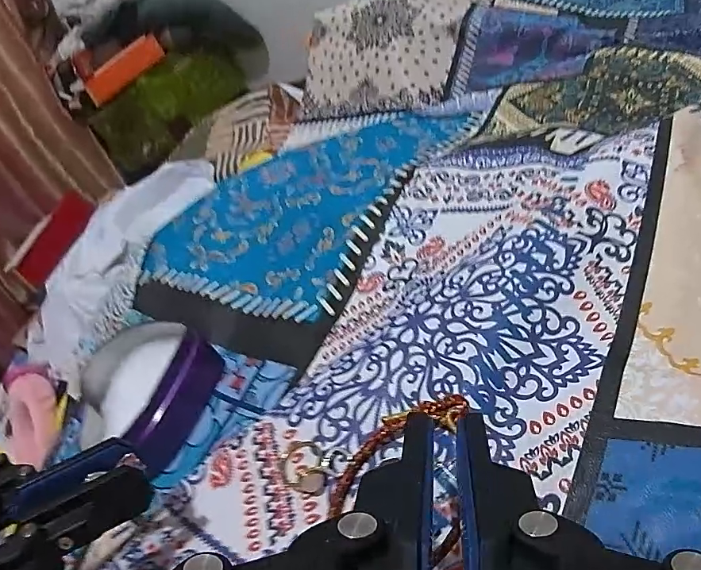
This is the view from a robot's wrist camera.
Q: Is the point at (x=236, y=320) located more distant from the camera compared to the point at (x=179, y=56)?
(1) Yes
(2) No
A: 2
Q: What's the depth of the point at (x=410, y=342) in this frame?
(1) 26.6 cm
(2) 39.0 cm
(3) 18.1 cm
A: 3
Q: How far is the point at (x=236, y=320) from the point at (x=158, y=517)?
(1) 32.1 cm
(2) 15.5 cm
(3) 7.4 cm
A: 2
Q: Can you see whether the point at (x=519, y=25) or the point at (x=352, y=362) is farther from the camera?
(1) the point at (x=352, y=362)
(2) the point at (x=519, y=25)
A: 2
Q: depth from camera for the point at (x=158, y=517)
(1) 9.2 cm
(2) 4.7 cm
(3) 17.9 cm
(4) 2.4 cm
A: 3
